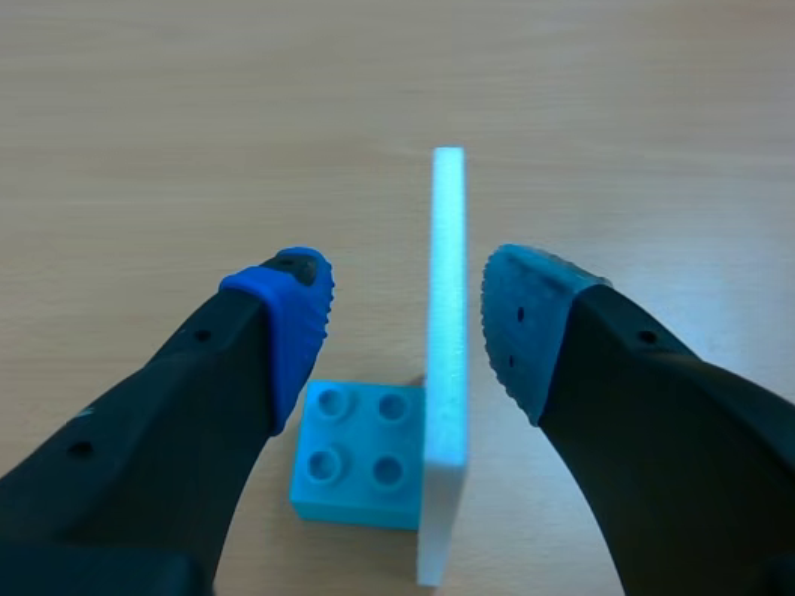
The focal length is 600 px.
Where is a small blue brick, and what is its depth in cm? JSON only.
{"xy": [357, 474], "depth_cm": 14.7}
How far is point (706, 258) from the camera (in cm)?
20.4
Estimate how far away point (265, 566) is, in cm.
15.2
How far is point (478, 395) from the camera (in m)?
0.177
